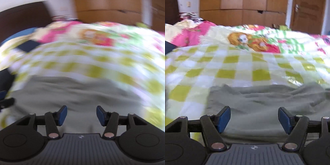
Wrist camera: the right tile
How far do you reckon the checkered bedspread located at <236, 64> is from the door located at <308, 2>? No need to be exact.
Roughly 3.0 metres in a straight line.
How far do you reckon the spot at pixel <192, 115> is from the spot at pixel <284, 123>? No need to be exact.
Roughly 0.2 metres in a straight line.
How far do you reckon the spot at pixel <299, 30> is from the spot at pixel <224, 6>? No need to be exact.
Roughly 1.9 metres in a straight line.
How far do you reckon the spot at pixel <200, 106> is from the spot at pixel <301, 26>? No need to be exact.
Roughly 3.1 metres in a straight line.
Distance of the door located at <308, 2> from the lens? No need to be exact.
It's about 2.3 metres away.
